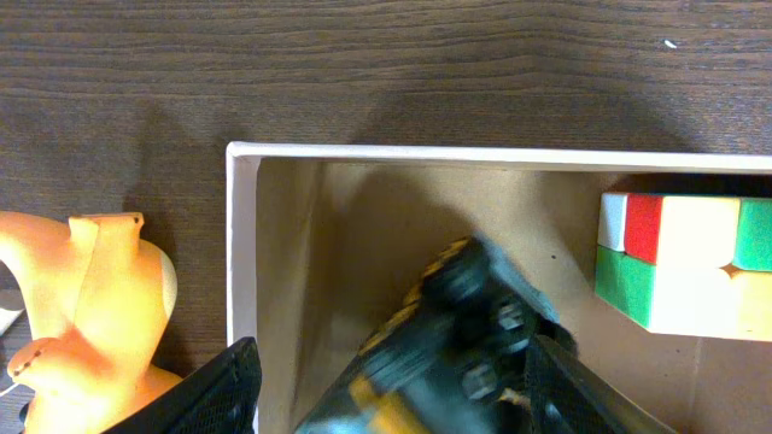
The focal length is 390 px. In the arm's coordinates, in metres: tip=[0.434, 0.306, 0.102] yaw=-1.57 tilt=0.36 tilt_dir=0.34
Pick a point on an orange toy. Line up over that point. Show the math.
Orange toy: at (94, 276)
Going straight down, the gripper lands at: (410, 266)
Gap right in the picture: about -0.130 m
Gap up in the picture: about 0.002 m
Picture right, in the arm's axes = (cos(yaw), sin(yaw)) = (cos(-1.57), sin(-1.57)) = (0.001, -1.000)
Picture up, in the arm's axes = (-sin(yaw), cos(yaw)) = (1.000, 0.001)
Move = gap right * picture right + gap up * picture up = -0.130 * (0.001, -1.000) + 0.002 * (1.000, 0.001) = (0.002, 0.130) m
New position = tip + move = (0.434, 0.306) + (0.002, 0.130) = (0.436, 0.436) m
Distance to move = sqrt(0.002^2 + 0.130^2) = 0.130 m
Lined up before the move (within 0.02 m)? 0.130 >= 0.02, so no
